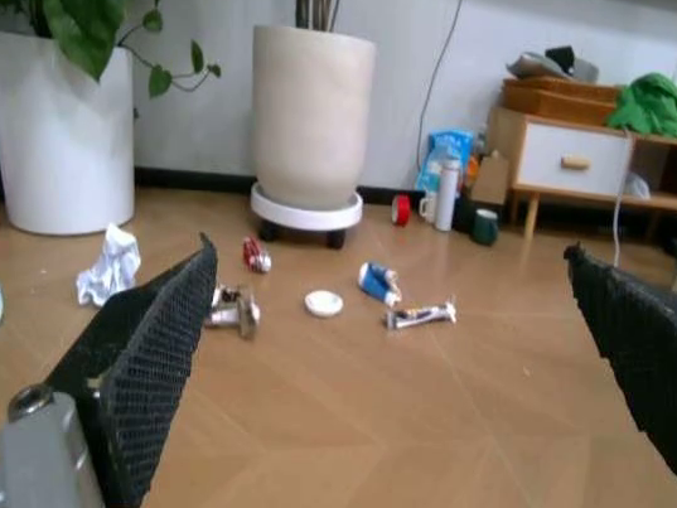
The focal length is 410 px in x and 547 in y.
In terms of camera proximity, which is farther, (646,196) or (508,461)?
(646,196)

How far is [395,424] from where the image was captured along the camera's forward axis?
716 mm

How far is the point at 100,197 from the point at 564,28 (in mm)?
1899

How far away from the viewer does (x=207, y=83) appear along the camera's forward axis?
5.341ft

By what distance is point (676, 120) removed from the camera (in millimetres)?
1627

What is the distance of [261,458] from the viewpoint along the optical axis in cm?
62.7

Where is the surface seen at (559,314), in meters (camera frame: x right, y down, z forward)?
(0.625, 0.128, 1.132)

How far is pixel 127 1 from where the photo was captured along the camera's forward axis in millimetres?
1022

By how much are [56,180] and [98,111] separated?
184 mm

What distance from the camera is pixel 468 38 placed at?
172.3 centimetres

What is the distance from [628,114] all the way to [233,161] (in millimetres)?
1642

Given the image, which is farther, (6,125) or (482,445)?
(6,125)

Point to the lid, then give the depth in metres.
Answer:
(322, 303), 1.018 metres

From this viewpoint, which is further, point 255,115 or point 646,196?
point 646,196

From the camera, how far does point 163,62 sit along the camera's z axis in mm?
1583

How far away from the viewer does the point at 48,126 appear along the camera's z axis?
3.592 feet

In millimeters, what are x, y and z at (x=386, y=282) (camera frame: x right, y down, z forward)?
(129, 58, 1093)

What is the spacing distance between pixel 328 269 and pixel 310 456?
1.982ft
